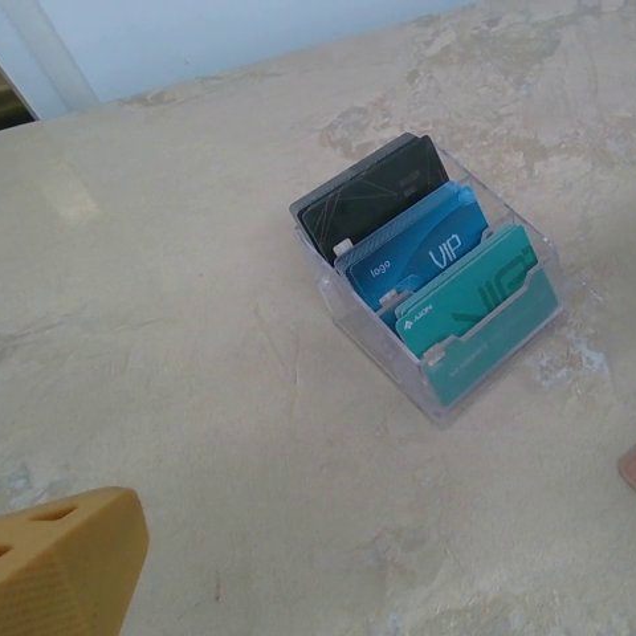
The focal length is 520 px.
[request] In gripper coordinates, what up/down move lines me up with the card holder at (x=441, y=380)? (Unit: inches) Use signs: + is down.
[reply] +3.0
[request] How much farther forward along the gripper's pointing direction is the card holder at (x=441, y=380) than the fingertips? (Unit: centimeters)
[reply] 15.6
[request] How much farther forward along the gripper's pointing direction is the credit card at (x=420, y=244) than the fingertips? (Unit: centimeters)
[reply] 19.6
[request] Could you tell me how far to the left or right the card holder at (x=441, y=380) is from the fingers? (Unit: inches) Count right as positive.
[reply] +1.0
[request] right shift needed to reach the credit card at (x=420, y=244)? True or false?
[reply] true
